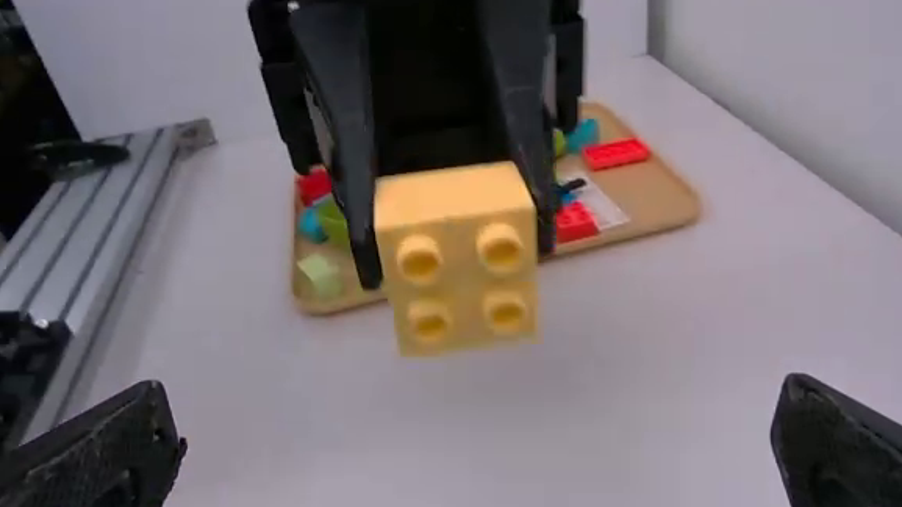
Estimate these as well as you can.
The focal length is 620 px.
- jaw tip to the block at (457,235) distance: 0.034 metres
